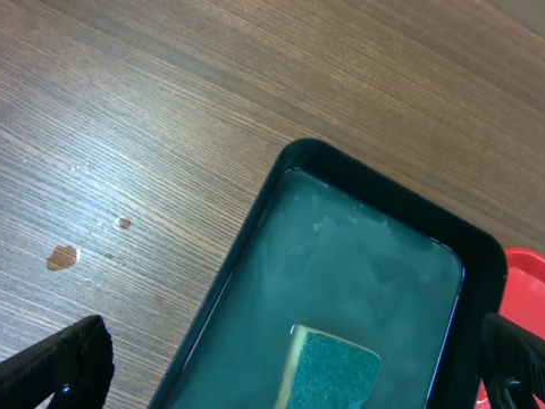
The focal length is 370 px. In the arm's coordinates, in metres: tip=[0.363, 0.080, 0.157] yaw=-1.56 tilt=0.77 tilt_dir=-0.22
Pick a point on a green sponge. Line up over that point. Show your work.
Green sponge: at (333, 367)
Going straight down, the gripper lands at: (238, 320)
Offset right in the picture ≈ 0.058 m
Offset up in the picture ≈ -0.027 m
Picture right, in the arm's axes = (cos(yaw), sin(yaw)) = (cos(-1.56), sin(-1.56)) = (0.011, -1.000)
Picture up, in the arm's axes = (-sin(yaw), cos(yaw)) = (1.000, 0.011)
Move = offset right · picture right + offset up · picture up = 0.058 · (0.011, -1.000) + (-0.027) · (1.000, 0.011) = (-0.026, -0.058) m
Target = tip + move = (0.363, 0.080) + (-0.026, -0.058) = (0.337, 0.022) m
Distance to move = √((-0.026)² + (-0.058)²) = 0.064 m
Already lined up (within 0.02 m)? 0.064 ≥ 0.02, so no
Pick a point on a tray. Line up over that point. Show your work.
Tray: at (310, 157)
Going straight down, the gripper lands at: (238, 320)
Offset right in the picture ≈ 0.043 m
Offset up in the picture ≈ 0.115 m
Picture right, in the arm's axes = (cos(yaw), sin(yaw)) = (cos(-1.56), sin(-1.56)) = (0.011, -1.000)
Picture up, in the arm's axes = (-sin(yaw), cos(yaw)) = (1.000, 0.011)
Move = offset right · picture right + offset up · picture up = 0.043 · (0.011, -1.000) + 0.115 · (1.000, 0.011) = (0.115, -0.042) m
Target = tip + move = (0.363, 0.080) + (0.115, -0.042) = (0.478, 0.038) m
Distance to move = √(0.115² + (-0.042)²) = 0.122 m
Already lined up (within 0.02 m)? 0.122 ≥ 0.02, so no
